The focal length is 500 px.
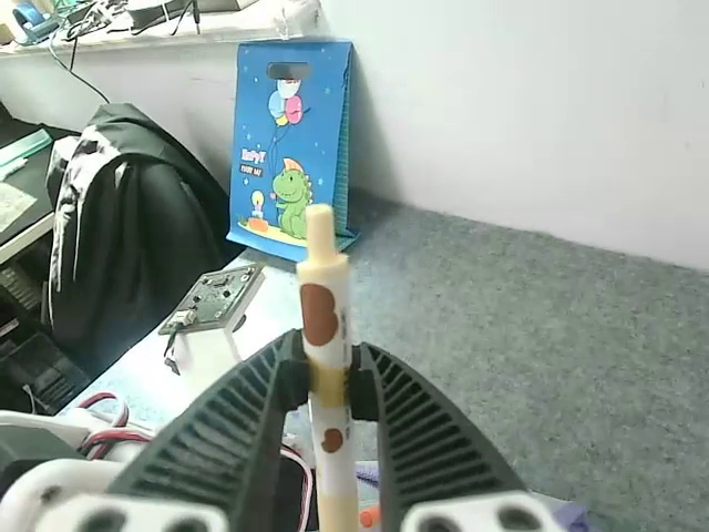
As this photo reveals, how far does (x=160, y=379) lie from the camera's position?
606 millimetres

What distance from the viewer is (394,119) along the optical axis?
2.157 feet

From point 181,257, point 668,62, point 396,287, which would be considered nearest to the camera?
point 668,62

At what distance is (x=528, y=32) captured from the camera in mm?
482

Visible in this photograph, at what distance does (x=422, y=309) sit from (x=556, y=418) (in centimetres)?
18.2

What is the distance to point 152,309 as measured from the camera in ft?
3.024

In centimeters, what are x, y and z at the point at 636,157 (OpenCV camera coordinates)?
(27.9, -9.9, 48.9)

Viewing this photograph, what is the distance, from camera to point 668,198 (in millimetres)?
492

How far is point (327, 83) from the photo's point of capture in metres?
0.633

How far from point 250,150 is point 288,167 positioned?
73 mm

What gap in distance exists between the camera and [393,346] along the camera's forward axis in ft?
1.766

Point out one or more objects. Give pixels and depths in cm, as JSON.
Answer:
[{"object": "cream spotted pen", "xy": [324, 305], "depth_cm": 11.8}]

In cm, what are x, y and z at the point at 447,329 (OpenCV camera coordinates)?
(10.3, 7.2, 52.2)

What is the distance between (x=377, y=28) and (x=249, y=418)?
57.8 cm

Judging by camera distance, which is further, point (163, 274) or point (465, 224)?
point (163, 274)

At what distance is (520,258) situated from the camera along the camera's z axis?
1.812ft

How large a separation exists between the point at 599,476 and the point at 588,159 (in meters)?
0.308

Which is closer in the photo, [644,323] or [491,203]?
[644,323]
